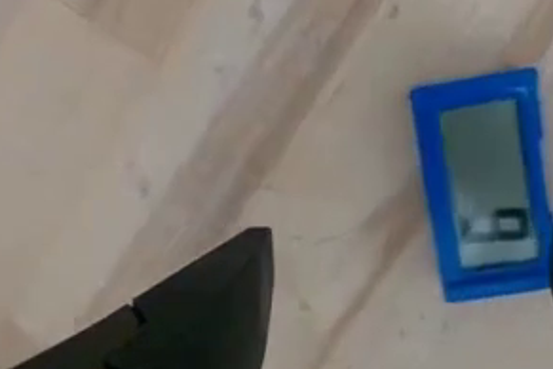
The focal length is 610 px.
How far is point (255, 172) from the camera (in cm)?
18.3
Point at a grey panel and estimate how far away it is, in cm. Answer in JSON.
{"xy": [487, 212], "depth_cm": 17.3}
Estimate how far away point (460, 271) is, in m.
0.172
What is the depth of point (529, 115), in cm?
16.7
